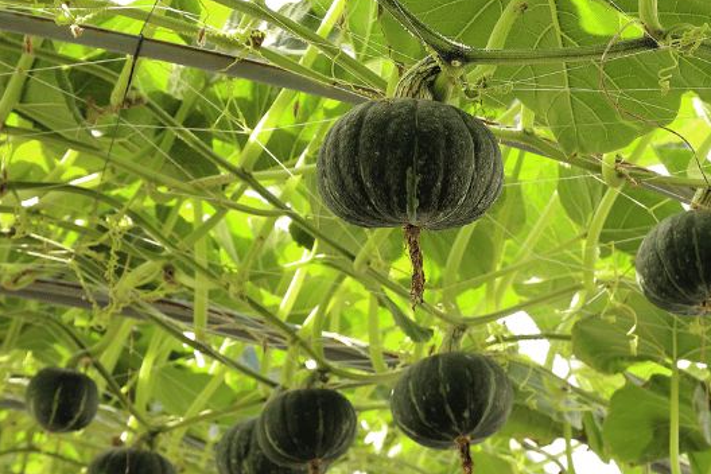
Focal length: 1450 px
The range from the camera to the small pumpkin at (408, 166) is 119.5 centimeters.
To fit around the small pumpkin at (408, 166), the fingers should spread 15.5 centimeters.
